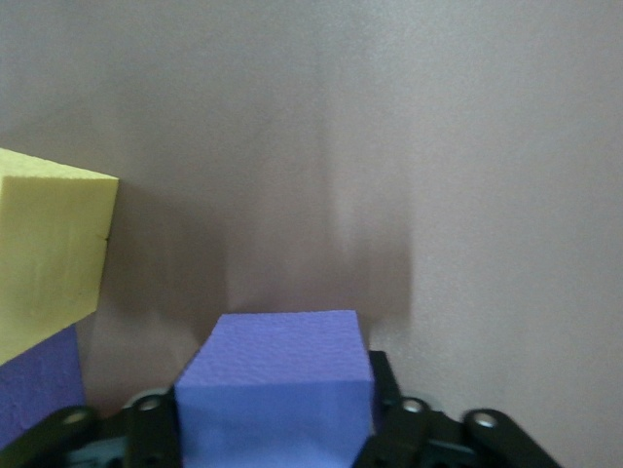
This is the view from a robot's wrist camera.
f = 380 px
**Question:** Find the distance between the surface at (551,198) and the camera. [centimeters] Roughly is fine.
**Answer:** 16 cm.

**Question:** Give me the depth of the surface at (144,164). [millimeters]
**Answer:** 160 mm.

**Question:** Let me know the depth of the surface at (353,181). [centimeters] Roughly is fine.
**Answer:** 16 cm.

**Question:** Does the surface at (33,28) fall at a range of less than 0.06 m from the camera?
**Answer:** No.

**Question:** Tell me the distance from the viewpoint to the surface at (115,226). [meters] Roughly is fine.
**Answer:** 0.16 m.

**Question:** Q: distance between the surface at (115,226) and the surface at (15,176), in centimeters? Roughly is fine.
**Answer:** 6 cm.

